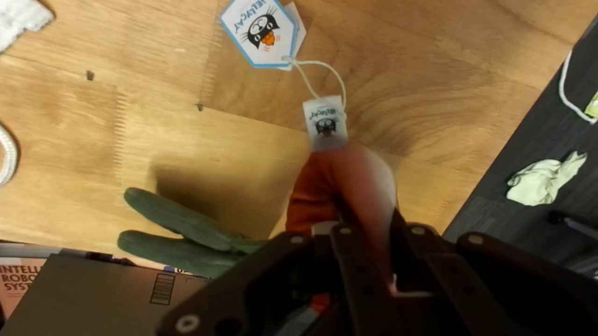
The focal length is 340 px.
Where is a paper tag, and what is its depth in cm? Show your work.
Position in the image: (323, 110)
Edge pixels: (307, 127), (346, 120)
Size in the image = √((346 - 307)² + (127 - 120)²) = 40 px
True size ≈ 2.0 cm
Distance = focal length × true size / size in the image = 340 × 2.0 / 40 = 17.0 cm
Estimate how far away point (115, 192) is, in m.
0.25
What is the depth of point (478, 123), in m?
0.26
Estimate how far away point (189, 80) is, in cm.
21.6
